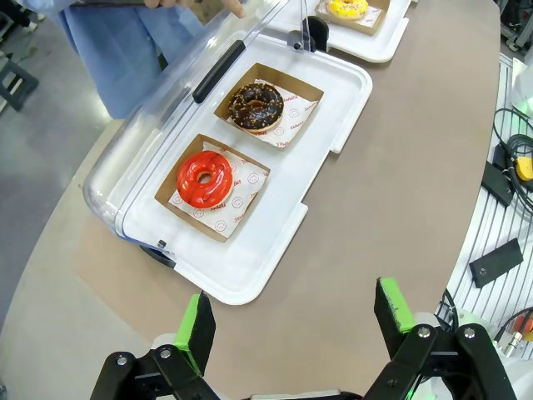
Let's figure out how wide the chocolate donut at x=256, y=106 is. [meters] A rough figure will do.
Around 0.09 m across.
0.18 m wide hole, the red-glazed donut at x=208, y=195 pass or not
Yes.
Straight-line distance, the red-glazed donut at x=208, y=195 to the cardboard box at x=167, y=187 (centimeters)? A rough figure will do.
It's about 8 cm.
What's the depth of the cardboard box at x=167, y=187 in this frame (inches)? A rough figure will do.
That's 18 in.
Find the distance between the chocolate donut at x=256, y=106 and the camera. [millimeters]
Its depth is about 487 mm.
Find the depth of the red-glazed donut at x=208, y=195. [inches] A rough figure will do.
17 in from the camera.
